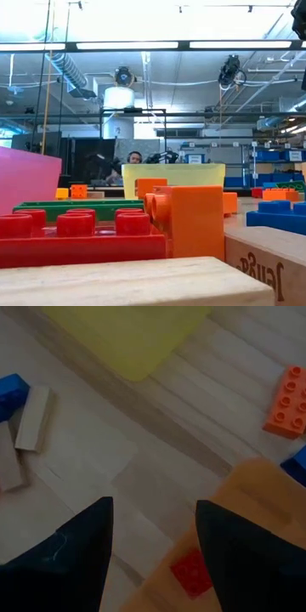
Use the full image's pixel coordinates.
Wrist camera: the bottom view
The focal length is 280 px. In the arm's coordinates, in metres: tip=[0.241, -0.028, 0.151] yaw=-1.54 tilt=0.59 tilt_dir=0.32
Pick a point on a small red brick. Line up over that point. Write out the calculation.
Small red brick: pixel (190, 571)
Spot straight below the gripper: (175, 513)
Offset right in the picture: about 0.012 m
Offset up in the picture: about -0.049 m
Picture right, in the arm's axes = (cos(yaw), sin(yaw)) = (cos(-1.54), sin(-1.54)) = (0.031, -1.000)
Picture up, in the arm's axes = (-sin(yaw), cos(yaw)) = (1.000, 0.031)
Move = offset right * picture right + offset up * picture up = 0.012 * (0.031, -1.000) + (-0.049) * (1.000, 0.031) = (-0.049, -0.014) m
Target = tip + move = (0.241, -0.028) + (-0.049, -0.014) = (0.192, -0.042) m
Distance to move = sqrt((-0.049)^2 + (-0.014)^2) = 0.051 m
Lined up already (within 0.02 m)? 0.051 >= 0.02, so no
